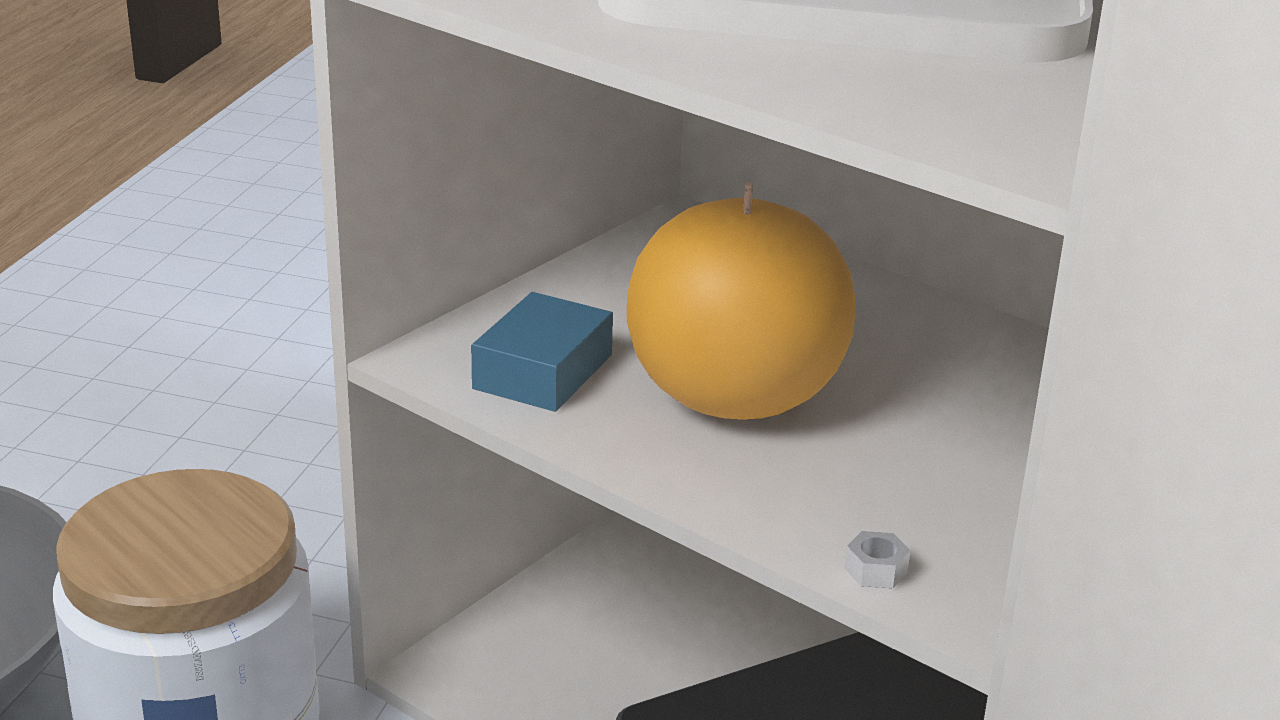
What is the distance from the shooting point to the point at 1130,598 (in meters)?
0.37

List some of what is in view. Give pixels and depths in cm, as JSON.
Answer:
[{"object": "block", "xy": [542, 351], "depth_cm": 59.7}]

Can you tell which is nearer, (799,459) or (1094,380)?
(1094,380)

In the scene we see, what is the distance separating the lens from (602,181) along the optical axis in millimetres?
703

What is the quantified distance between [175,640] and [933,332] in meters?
0.29

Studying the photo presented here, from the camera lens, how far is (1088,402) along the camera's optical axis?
0.40 meters

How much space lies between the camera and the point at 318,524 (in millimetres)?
788

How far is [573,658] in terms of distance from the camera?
704mm

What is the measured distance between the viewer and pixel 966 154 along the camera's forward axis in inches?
17.45

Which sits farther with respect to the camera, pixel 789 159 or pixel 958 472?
pixel 789 159

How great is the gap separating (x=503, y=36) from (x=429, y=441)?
0.21 m

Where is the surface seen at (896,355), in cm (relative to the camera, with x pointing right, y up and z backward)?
(9.1, 0.2, -63.8)

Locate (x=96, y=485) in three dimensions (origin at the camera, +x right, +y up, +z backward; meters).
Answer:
(-0.246, -0.057, -0.809)

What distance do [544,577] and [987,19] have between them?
32.8 cm

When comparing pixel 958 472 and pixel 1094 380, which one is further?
pixel 958 472

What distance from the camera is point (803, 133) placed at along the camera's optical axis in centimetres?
45.7

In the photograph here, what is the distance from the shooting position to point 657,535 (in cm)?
77.8

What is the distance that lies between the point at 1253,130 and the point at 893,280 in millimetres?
382
